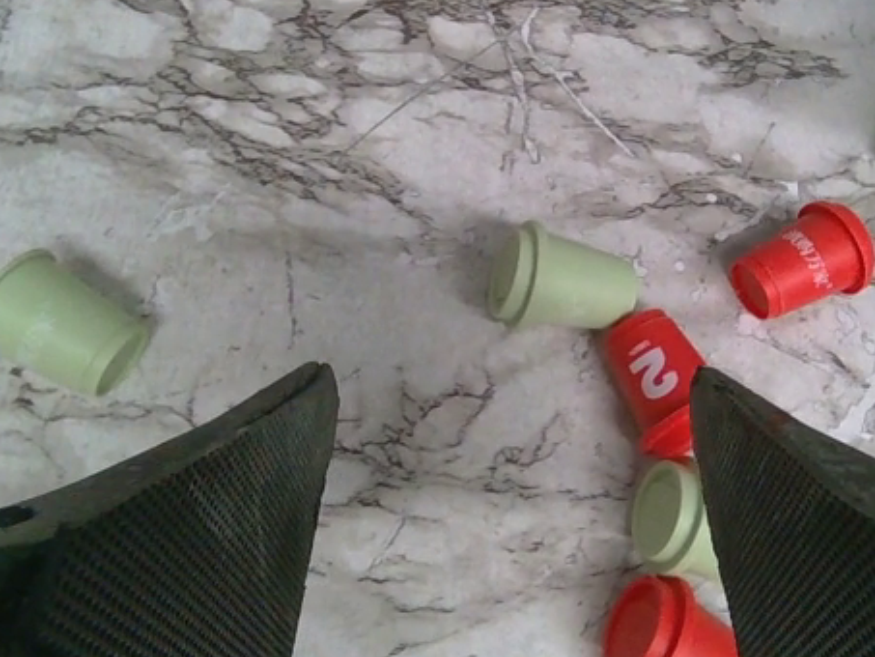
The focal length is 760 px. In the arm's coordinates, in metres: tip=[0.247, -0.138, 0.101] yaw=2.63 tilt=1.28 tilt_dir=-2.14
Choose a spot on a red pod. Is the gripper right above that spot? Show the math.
Red pod: at (671, 654)
Where the gripper would land: (440, 465)
Gap right in the picture ~ 0.060 m
Gap up in the picture ~ -0.054 m
Picture right, in the arm's axes = (cos(yaw), sin(yaw)) = (cos(2.63), sin(2.63)) = (-0.872, 0.490)
Picture up, in the arm's axes = (-sin(yaw), cos(yaw)) = (-0.490, -0.872)
Move = gap right * picture right + gap up * picture up = 0.060 * (-0.872, 0.490) + (-0.054) * (-0.490, -0.872) = (-0.026, 0.076) m
Goal = tip + move = (0.247, -0.138) + (-0.026, 0.076) = (0.221, -0.062) m
Distance to move = sqrt((-0.026)**2 + 0.076**2) = 0.080 m
Lined up (within 0.02 m)? 0.080 >= 0.02, so no
